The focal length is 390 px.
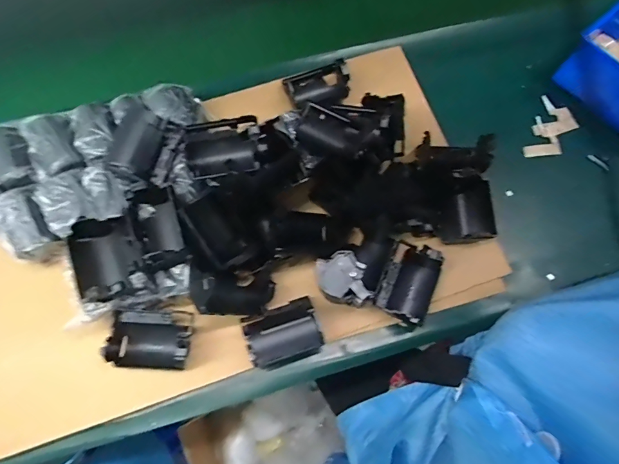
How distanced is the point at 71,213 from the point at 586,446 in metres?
0.42

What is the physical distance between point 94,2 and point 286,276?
47.6 centimetres

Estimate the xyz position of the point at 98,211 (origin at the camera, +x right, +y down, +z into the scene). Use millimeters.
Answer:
(-198, -19, 362)

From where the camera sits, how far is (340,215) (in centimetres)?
40.1

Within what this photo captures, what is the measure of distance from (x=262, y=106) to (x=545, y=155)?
33.0 cm

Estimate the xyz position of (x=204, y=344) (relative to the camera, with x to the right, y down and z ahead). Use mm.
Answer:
(-101, 109, 372)

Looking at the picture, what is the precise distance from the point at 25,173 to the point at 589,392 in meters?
0.48

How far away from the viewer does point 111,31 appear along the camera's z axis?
556 mm

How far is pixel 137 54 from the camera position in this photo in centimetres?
57.9

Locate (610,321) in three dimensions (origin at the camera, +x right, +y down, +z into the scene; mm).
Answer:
(163, 48, 209)

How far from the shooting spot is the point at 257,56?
584 mm

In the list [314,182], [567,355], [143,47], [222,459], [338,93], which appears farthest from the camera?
[222,459]

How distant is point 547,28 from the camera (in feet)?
1.40

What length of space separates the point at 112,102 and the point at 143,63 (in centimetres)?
22.3

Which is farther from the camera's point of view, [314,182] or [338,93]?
[338,93]

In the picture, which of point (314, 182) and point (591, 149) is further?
point (591, 149)

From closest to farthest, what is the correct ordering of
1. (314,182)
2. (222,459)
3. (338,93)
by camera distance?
(314,182)
(338,93)
(222,459)

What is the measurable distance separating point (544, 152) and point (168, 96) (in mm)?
422

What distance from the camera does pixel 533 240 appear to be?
0.42m

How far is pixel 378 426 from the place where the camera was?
1.677ft

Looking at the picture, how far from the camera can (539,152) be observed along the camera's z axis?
1.461 feet

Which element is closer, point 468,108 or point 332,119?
point 332,119

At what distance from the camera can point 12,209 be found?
1.173 feet
